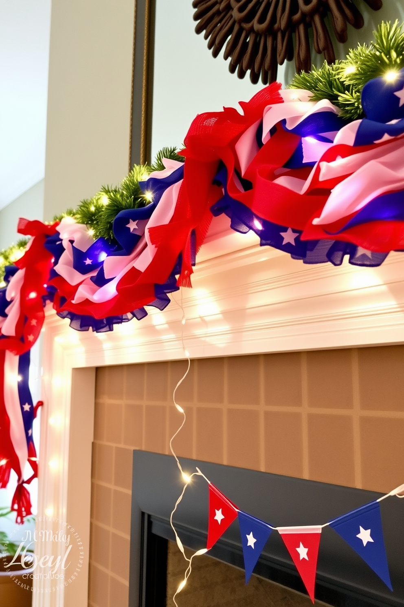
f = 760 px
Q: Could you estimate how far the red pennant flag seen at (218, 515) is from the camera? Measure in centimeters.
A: 116.1 centimeters
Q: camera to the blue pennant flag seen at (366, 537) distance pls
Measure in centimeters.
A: 98.5 centimeters
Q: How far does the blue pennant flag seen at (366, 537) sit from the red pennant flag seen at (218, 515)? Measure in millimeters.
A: 257 millimeters
